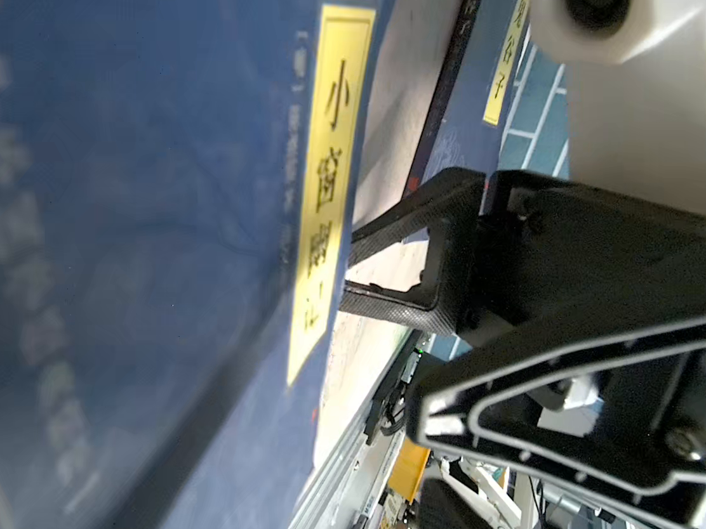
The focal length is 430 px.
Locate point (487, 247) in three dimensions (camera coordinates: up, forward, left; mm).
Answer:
(7, 182, -50)

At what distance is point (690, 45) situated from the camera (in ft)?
0.36

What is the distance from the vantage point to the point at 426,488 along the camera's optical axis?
93 millimetres

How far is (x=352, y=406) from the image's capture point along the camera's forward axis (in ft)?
1.11

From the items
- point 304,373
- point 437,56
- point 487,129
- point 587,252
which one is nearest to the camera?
point 587,252

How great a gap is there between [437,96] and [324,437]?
200 millimetres

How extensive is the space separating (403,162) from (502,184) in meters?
0.05

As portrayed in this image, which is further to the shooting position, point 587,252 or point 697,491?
point 587,252

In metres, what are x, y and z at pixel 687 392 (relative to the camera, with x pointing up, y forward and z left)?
(-0.027, 0.118, -0.075)

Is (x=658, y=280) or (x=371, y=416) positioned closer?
(x=658, y=280)

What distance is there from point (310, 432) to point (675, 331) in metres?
0.14

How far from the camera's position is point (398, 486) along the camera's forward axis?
0.93 meters

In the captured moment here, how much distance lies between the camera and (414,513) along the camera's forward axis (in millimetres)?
91

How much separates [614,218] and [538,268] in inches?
1.13

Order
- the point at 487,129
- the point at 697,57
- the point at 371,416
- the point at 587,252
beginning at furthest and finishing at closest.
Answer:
1. the point at 371,416
2. the point at 487,129
3. the point at 587,252
4. the point at 697,57

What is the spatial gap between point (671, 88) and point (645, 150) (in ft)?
0.06

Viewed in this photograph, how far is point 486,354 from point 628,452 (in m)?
0.04

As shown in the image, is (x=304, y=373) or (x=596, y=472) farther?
(x=304, y=373)

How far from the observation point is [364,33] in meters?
0.11

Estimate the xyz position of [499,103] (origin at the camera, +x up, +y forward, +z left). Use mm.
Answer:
(108, 328, -100)

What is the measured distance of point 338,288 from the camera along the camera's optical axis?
0.551 feet

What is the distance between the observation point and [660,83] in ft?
0.39

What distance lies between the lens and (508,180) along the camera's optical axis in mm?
175
